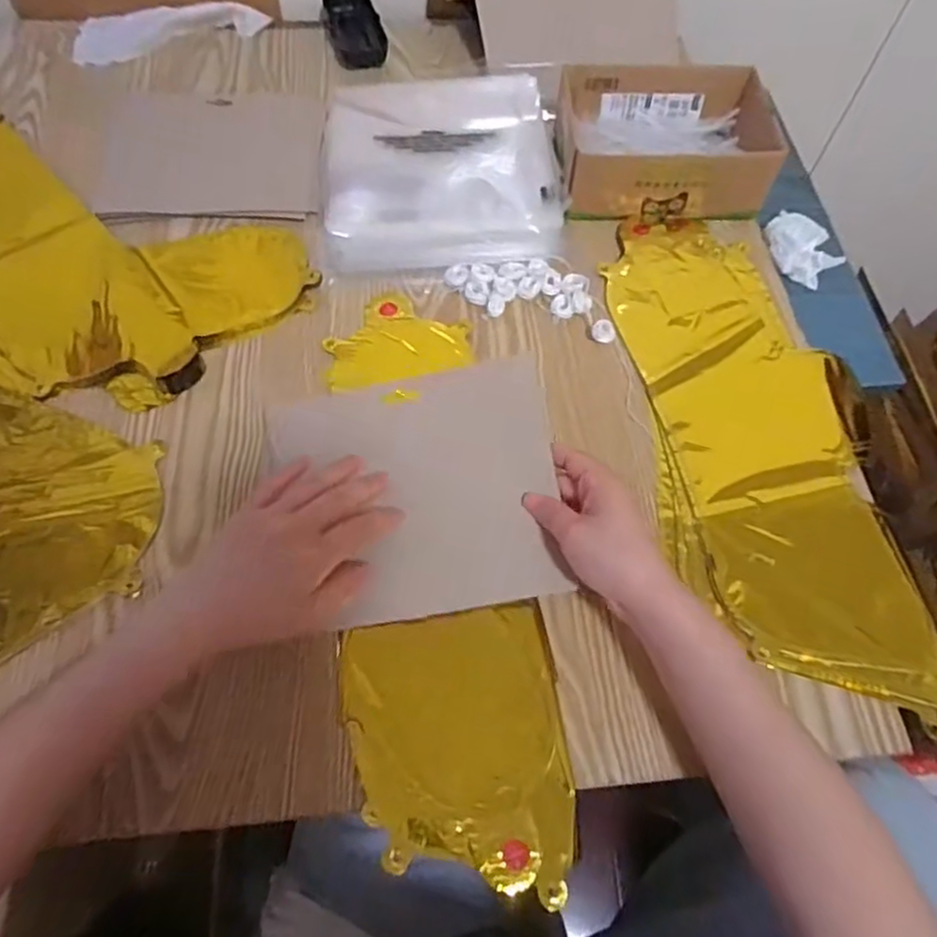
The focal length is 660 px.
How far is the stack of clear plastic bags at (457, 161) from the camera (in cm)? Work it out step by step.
Endpoints: (322, 173), (559, 173)
Real size ≈ 22.5 cm
Size in pixels = 559 − 322 = 237 px
Depth = focal length × real size ÷ size in pixels = 660 × 22.5 ÷ 237 = 62.7 cm
